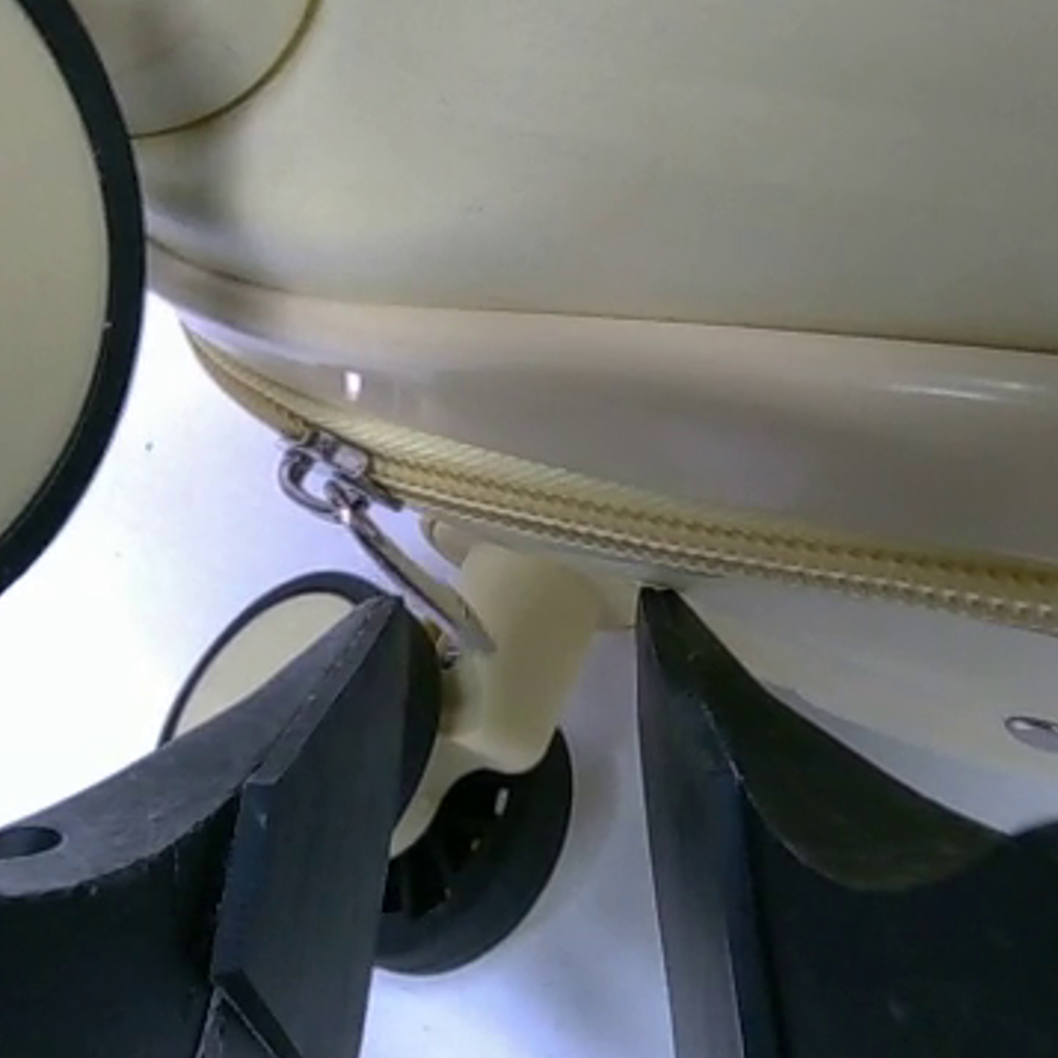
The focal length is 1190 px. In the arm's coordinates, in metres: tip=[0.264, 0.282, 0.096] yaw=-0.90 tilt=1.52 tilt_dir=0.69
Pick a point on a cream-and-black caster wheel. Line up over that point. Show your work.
Cream-and-black caster wheel: at (472, 878)
Going straight down, the gripper lands at: (515, 617)
Offset right in the picture ~ -0.023 m
Offset up in the picture ~ -0.018 m
Picture right, in the arm's axes = (cos(yaw), sin(yaw)) = (cos(-0.90), sin(-0.90)) = (0.622, -0.783)
Picture up, in the arm's axes = (-sin(yaw), cos(yaw)) = (0.783, 0.622)
Move = offset right * picture right + offset up * picture up = -0.023 * (0.622, -0.783) + (-0.018) * (0.783, 0.622) = (-0.028, 0.007) m
Target = tip + move = (0.264, 0.282) + (-0.028, 0.007) = (0.236, 0.289) m
Distance to move = sqrt((-0.028)**2 + 0.007**2) = 0.029 m
Lined up to begin with (within 0.02 m)? 0.029 >= 0.02, so no
